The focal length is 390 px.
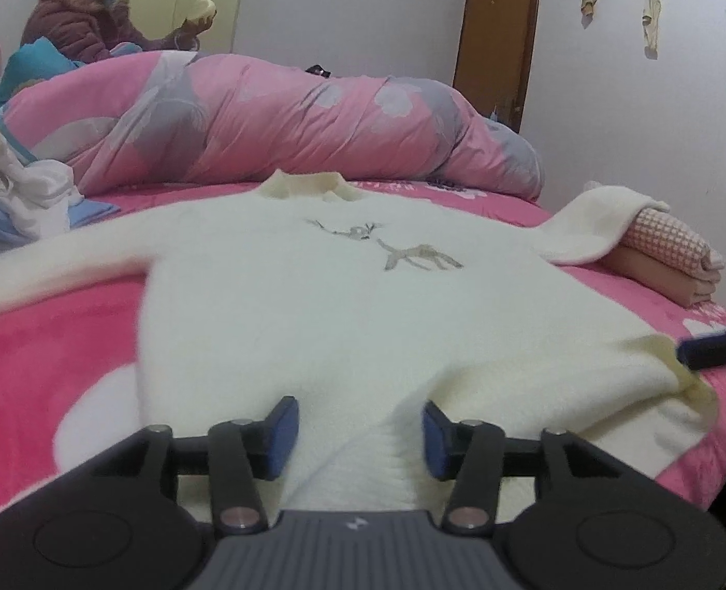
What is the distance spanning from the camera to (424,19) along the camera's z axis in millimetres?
2257

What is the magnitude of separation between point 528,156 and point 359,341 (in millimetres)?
1054

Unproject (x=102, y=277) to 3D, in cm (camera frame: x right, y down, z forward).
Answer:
(-22.0, -1.8, 27.5)

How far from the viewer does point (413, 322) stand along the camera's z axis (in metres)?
0.269

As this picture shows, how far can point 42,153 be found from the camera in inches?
18.01

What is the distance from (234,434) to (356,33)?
280.9cm

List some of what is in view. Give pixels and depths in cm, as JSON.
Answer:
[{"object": "long rolled pink quilt", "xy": [274, 121], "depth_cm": 62.0}, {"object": "cream sweater", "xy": [351, 292], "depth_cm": 30.1}, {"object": "pink blanket", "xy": [41, 354], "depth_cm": 17.5}]

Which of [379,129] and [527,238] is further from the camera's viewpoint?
[379,129]

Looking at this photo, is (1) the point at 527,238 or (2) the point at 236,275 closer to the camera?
(2) the point at 236,275

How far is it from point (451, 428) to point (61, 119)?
717mm

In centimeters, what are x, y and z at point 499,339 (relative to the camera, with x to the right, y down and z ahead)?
(9.7, 3.1, 26.4)

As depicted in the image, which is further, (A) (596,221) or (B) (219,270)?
(A) (596,221)

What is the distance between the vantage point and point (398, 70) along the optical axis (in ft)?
7.942

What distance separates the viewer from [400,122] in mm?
764

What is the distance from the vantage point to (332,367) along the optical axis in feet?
0.665

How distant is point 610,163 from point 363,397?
1.805 meters

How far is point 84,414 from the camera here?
5.86 inches

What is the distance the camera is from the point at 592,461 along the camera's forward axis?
2.98 inches
